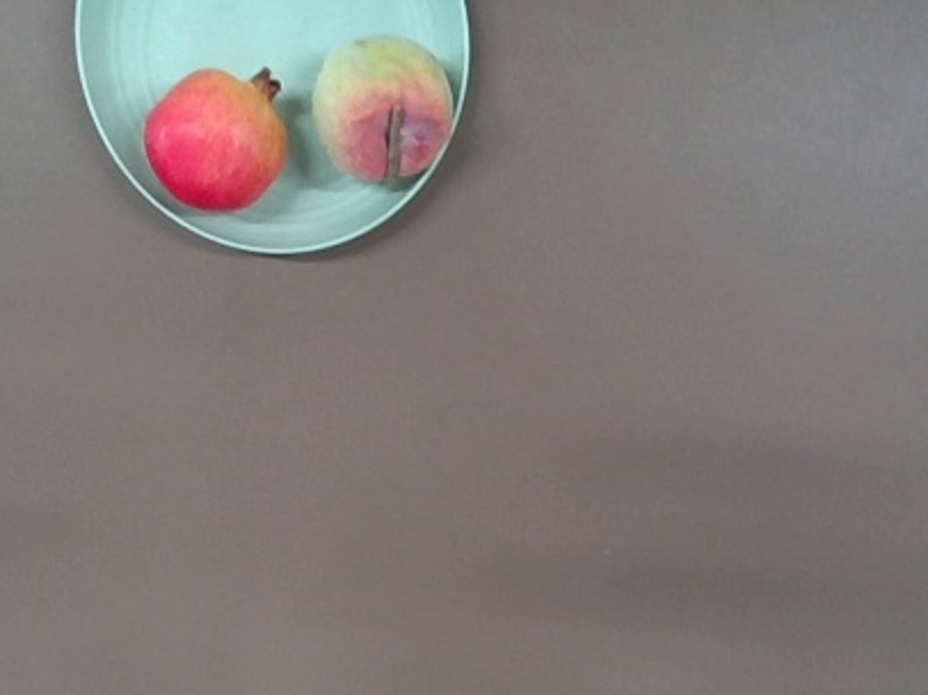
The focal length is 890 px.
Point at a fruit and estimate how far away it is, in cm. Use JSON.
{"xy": [218, 131], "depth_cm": 48.6}
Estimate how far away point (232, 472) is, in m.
0.611
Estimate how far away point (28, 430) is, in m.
0.602
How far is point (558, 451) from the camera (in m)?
0.607
